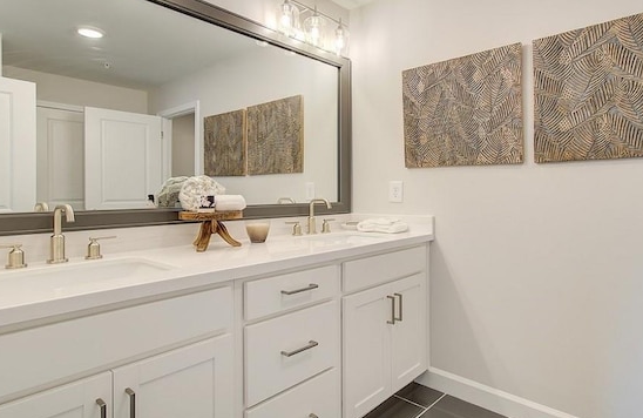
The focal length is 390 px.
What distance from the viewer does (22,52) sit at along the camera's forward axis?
1.27m

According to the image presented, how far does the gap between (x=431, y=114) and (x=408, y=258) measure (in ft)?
2.55

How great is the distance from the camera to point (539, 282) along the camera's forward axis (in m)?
1.77

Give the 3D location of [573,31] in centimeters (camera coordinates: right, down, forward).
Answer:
(106, -75, 161)

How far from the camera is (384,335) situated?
179cm

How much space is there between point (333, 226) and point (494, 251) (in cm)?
91

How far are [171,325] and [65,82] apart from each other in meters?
0.96

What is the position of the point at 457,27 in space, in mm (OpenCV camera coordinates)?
(701, -939, 1978)

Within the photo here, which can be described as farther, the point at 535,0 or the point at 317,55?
the point at 317,55

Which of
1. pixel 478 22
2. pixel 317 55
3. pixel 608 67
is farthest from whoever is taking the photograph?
pixel 317 55

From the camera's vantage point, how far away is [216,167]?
1.84 metres

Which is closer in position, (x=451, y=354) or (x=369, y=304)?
(x=369, y=304)

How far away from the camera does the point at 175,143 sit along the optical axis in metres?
1.67

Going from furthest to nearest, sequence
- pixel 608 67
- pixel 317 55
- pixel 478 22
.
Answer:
pixel 317 55
pixel 478 22
pixel 608 67

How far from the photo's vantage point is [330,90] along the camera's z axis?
2383 mm

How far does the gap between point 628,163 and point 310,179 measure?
4.91 feet

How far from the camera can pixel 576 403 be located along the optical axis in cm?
168

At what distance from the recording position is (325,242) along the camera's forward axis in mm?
1825

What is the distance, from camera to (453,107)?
198 cm

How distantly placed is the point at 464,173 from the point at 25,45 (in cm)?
189

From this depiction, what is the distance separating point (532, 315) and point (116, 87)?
2034 millimetres

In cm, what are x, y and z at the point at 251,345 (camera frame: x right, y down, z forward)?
(-22, 43, 125)
